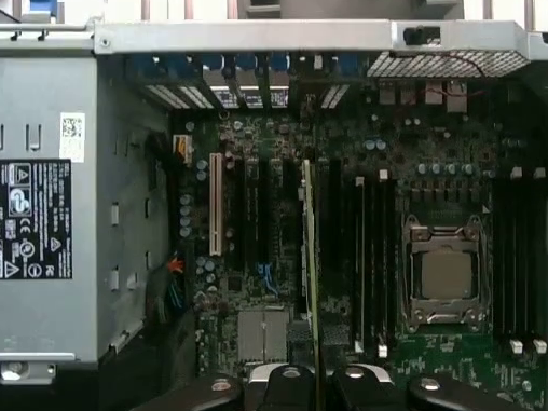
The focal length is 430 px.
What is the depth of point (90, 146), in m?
0.23
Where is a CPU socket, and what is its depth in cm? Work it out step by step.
Location: (446, 271)
Edges: (445, 226), (446, 323)
Span in the image = sqrt((446 - 445)^2 + (323 - 226)^2) = 97 px
True span: about 8.4 cm
Depth = focal length * true span / span in the image = 430 * 8.4 / 97 = 37.2 cm
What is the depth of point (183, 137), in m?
0.35
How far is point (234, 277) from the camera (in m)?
0.37
